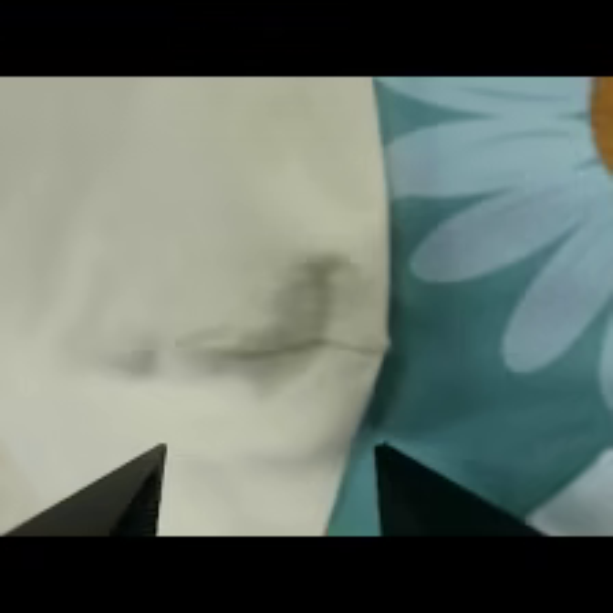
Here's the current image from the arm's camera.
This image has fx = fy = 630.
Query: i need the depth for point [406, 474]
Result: 0.169 meters.
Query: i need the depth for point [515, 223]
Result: 0.127 meters.
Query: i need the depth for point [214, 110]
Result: 0.148 meters.
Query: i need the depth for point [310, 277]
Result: 0.154 meters.
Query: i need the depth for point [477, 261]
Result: 0.133 meters.
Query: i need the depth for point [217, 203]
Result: 0.159 meters.
